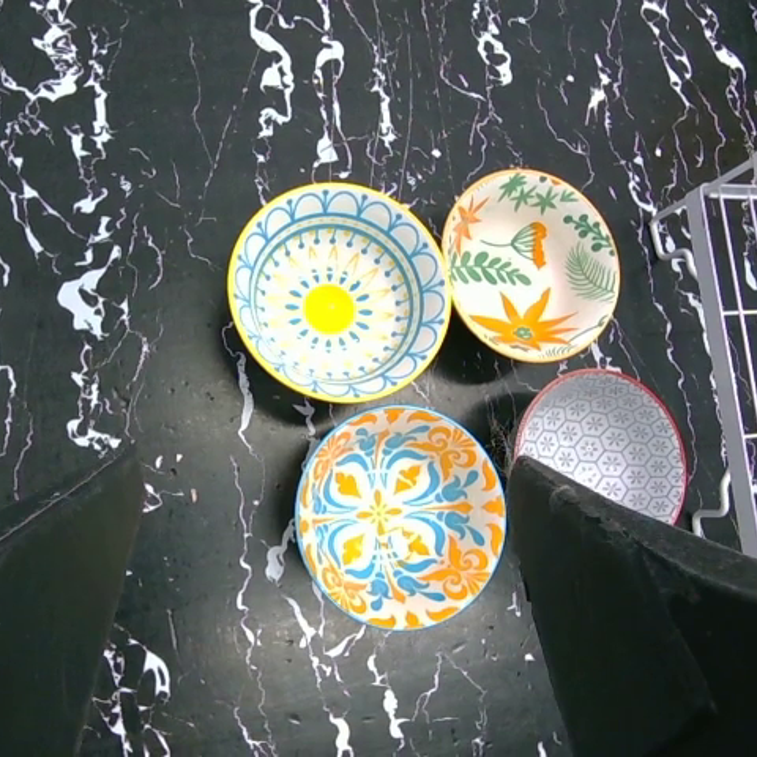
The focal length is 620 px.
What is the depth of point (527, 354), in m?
0.37
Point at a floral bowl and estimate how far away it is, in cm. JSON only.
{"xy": [399, 518], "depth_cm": 38.0}
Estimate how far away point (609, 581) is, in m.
0.10
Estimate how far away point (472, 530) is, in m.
0.36
